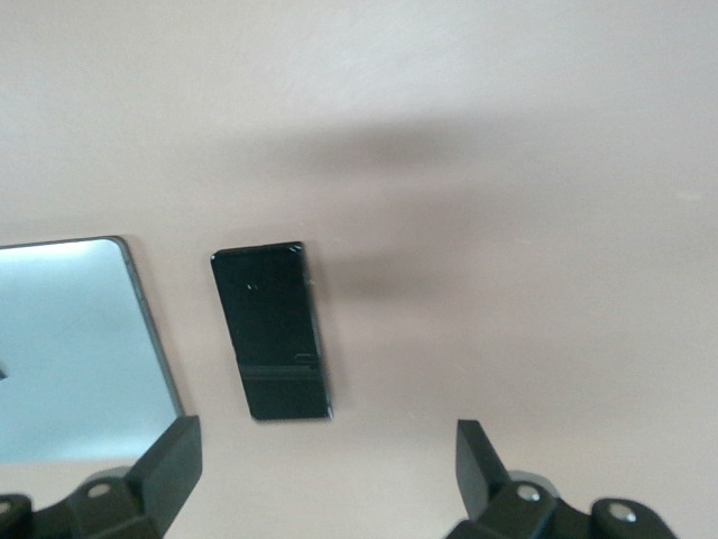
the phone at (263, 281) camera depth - 33.2 cm
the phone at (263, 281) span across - 7.2 cm
